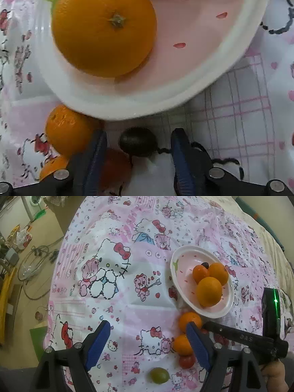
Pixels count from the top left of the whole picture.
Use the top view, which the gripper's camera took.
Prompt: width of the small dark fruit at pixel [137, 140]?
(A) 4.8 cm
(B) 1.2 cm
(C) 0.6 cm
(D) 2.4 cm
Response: D

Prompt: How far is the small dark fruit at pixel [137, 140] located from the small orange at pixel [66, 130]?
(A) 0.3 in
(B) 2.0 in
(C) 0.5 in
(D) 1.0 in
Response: B

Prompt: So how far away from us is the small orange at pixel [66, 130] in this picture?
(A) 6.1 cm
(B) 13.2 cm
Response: B

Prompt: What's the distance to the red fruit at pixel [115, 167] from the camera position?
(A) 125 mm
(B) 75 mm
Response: A

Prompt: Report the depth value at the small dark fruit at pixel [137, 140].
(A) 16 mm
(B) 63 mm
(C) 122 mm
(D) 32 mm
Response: C

